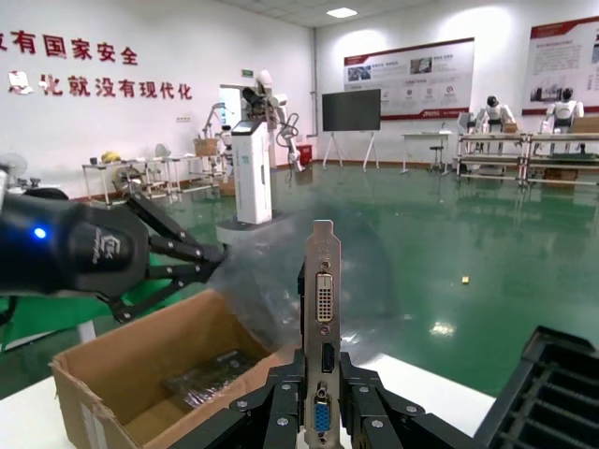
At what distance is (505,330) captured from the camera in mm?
2037

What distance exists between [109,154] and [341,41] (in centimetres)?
486.2

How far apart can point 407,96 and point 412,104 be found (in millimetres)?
168

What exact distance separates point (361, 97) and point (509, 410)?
22.086 ft

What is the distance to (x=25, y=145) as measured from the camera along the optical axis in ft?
15.246

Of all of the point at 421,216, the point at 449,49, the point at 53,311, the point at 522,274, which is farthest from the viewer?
the point at 449,49

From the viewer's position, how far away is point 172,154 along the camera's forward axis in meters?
6.004

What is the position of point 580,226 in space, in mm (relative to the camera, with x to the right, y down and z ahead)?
(2854, -1, 3707)

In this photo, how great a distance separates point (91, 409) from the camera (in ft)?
1.410

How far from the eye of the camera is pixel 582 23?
17.012 feet

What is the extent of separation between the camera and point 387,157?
7220mm

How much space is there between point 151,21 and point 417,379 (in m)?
6.362

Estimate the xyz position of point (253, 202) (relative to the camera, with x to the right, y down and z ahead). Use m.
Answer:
(-0.440, -0.223, 3.356)

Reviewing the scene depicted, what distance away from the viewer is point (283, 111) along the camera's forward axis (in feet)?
10.849

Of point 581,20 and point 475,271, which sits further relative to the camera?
point 581,20

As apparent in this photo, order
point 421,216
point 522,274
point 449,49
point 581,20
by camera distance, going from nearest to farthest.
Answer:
point 522,274 → point 421,216 → point 581,20 → point 449,49

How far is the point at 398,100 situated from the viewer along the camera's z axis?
6.865 m

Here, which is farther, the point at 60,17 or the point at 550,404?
the point at 60,17

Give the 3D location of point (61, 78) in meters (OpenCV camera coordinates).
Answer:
(-3.173, -1.968, 4.791)

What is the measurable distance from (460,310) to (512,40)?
5358 millimetres

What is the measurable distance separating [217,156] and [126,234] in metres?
5.802

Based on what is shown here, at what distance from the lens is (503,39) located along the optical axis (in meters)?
5.745

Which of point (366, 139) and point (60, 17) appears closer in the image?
point (60, 17)
